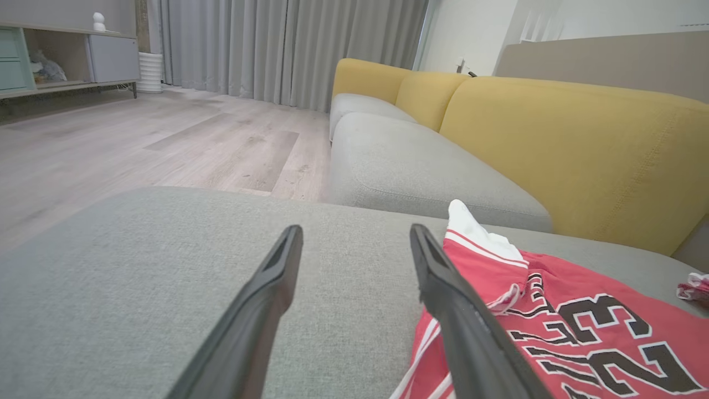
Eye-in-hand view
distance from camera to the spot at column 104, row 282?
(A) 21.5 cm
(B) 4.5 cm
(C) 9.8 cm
A
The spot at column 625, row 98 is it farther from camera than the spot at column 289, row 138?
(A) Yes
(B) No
B
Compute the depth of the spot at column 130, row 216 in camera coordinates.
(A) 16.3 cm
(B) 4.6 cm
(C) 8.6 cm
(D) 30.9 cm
D
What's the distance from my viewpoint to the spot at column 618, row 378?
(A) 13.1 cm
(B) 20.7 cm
B
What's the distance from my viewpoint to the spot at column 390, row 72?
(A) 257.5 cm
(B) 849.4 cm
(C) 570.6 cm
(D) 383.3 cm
A
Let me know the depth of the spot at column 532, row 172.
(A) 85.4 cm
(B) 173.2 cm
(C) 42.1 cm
A
